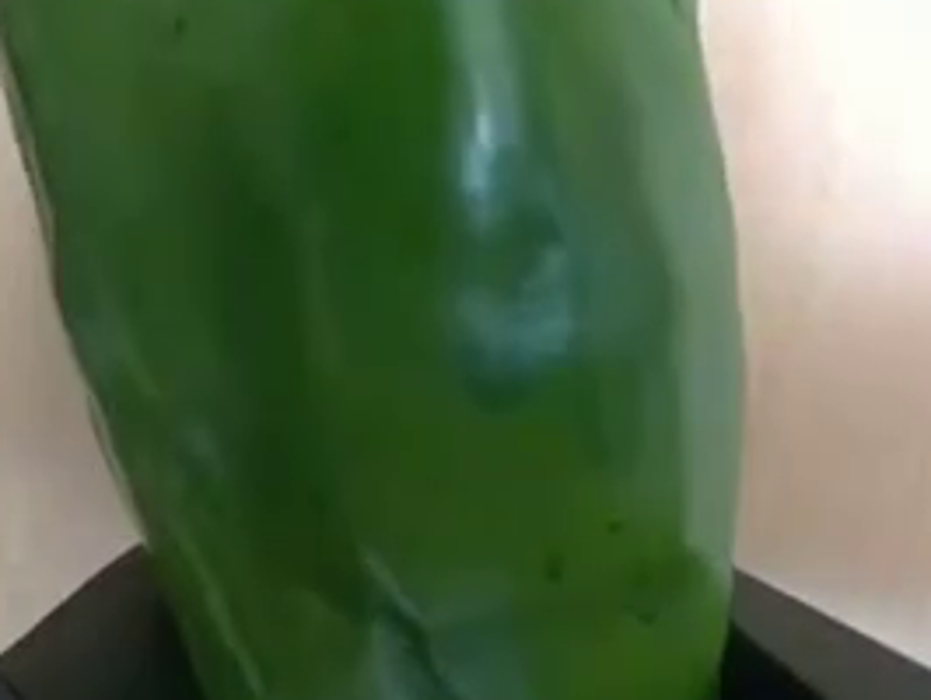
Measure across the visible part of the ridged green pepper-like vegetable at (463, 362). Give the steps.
Physical size ~ 4.3 cm
Edges: (94, 404), (737, 332)
Size in the image = sqrt((737 - 94)**2 + (404 - 332)**2) = 647 px
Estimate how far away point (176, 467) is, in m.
0.074
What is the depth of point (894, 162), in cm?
10.6
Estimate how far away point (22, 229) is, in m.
0.126
